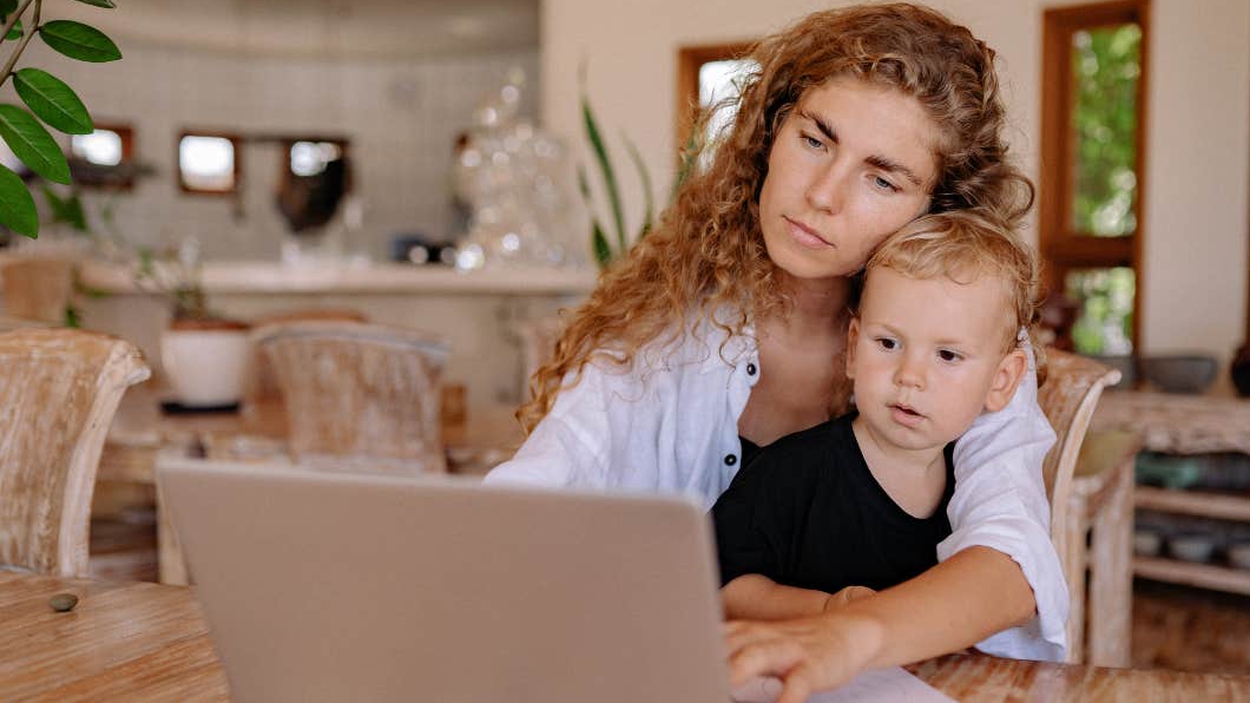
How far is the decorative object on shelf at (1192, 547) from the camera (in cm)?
343.9
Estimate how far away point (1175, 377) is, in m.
3.492
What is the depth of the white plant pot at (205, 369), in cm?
286.3
